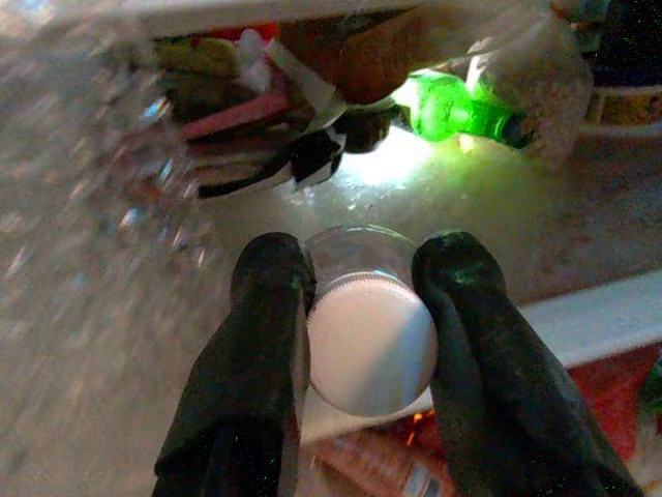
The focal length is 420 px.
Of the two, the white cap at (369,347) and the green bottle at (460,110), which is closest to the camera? white cap
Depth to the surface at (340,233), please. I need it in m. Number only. 0.121
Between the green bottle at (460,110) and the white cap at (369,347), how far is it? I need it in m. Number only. 0.351
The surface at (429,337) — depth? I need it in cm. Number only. 8.0
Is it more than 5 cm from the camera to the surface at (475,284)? Yep.
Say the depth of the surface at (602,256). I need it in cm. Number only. 24.2
